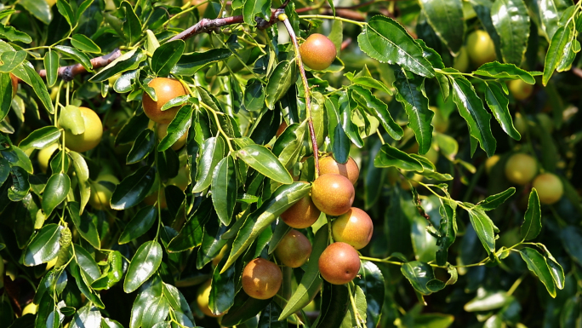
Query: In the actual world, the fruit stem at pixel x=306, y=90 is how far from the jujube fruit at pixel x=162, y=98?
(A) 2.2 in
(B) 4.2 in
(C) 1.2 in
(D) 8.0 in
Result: B
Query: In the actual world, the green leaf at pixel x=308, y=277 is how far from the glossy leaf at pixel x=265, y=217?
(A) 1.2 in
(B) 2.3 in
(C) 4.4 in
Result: B
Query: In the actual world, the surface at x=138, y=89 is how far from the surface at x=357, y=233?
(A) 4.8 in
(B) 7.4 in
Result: B
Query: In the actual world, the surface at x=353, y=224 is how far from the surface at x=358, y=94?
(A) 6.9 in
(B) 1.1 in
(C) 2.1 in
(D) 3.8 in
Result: D
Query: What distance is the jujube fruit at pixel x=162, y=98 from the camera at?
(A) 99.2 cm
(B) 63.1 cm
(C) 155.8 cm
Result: B
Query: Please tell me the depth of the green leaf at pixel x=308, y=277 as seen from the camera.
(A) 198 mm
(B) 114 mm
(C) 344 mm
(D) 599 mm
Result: D
